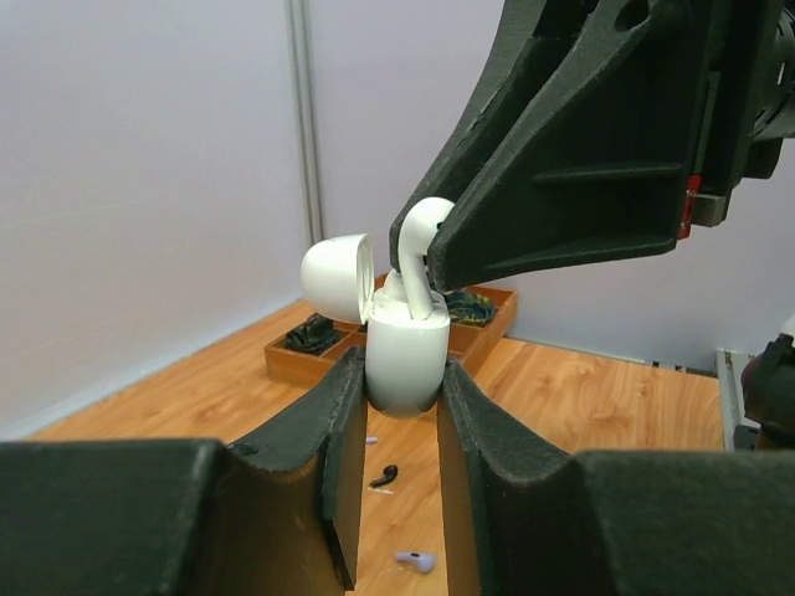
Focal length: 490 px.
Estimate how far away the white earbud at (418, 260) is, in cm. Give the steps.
Real size ≈ 2.9 cm
Opposite edges: (409, 308), (430, 197)
Apparent size = √((430 - 409)² + (308 - 197)²) = 113 px
Distance = focal length × real size / apparent size = 490 × 2.9 / 113 = 12.6 cm
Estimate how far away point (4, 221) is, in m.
0.535
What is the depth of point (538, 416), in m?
0.574
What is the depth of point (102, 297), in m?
0.646
